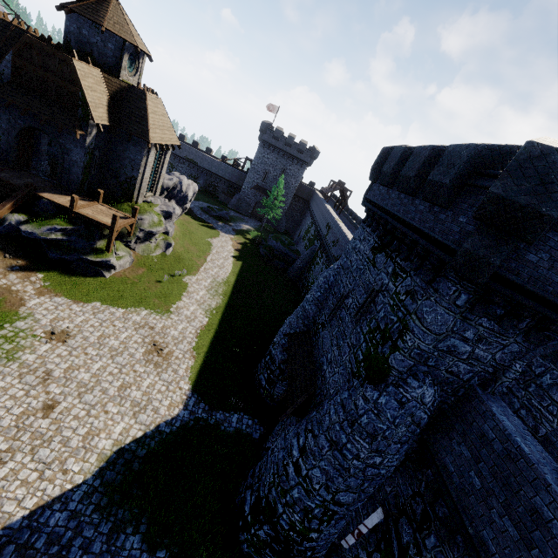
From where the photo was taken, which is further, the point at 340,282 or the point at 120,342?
the point at 120,342

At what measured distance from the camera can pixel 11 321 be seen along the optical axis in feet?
50.4

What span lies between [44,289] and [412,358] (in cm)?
2166

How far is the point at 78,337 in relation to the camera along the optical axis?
53.5ft

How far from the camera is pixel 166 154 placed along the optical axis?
91.2 feet

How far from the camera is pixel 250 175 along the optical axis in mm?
54719

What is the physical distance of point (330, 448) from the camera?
32.6 feet

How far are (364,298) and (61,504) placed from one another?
1412 cm

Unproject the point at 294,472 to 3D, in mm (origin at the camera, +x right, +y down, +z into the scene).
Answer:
(581, 7388, 10625)

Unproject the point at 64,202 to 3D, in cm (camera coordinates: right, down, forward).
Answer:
(-1573, -561, 2050)

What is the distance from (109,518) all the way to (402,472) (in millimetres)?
11429

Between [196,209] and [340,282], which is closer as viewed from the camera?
[340,282]

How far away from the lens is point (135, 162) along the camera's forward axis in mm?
24062

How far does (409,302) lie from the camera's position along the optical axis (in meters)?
9.23

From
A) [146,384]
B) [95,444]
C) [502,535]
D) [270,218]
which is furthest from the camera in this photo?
[270,218]

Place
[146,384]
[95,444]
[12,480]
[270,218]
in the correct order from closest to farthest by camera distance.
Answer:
[12,480], [95,444], [146,384], [270,218]

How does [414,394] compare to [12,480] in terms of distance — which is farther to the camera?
[12,480]

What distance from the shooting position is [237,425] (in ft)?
54.1

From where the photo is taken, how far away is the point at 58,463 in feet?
36.8

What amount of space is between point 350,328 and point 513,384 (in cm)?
673

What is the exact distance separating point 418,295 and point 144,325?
1753 cm

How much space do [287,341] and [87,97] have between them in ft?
72.4

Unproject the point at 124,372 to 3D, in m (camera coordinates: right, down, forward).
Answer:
(-8.73, 5.29, 15.74)
